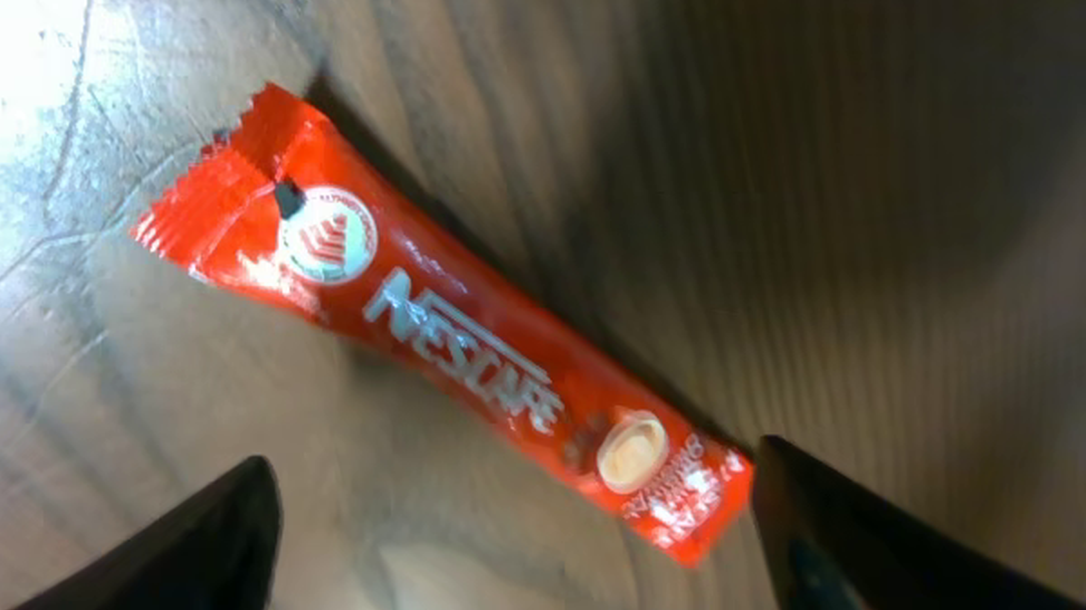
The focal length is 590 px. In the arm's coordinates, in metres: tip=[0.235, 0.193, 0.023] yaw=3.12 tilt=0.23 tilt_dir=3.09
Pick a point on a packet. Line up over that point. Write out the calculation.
Packet: pixel (283, 223)
Going straight down, the gripper lands at: (474, 413)
Error right in the image ≈ -0.030 m
Error up in the image ≈ 0.041 m
Image right, in the arm's axes = (cos(yaw), sin(yaw)) = (cos(3.12), sin(3.12)) = (-1.000, 0.022)
Image up, in the arm's axes = (-sin(yaw), cos(yaw)) = (-0.022, -1.000)
Move = error right × image right + error up × image up = -0.030 × (-1.000, 0.022) + 0.041 × (-0.022, -1.000) = (0.029, -0.042) m
Goal = tip + move = (0.235, 0.193) + (0.029, -0.042) = (0.264, 0.151) m
Length of the move = √(0.029² + (-0.042)²) = 0.051 m
Lined up to begin with (within 0.02 m)? 0.051 ≥ 0.02, so no
